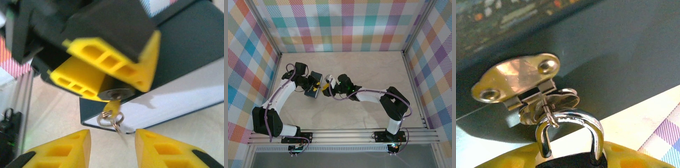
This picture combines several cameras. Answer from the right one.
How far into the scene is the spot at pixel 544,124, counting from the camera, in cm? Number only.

6.5

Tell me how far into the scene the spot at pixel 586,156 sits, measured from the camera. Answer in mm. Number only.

68

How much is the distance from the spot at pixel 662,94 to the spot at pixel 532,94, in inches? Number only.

23.2

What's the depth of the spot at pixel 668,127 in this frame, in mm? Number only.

743

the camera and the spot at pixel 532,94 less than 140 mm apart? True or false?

true

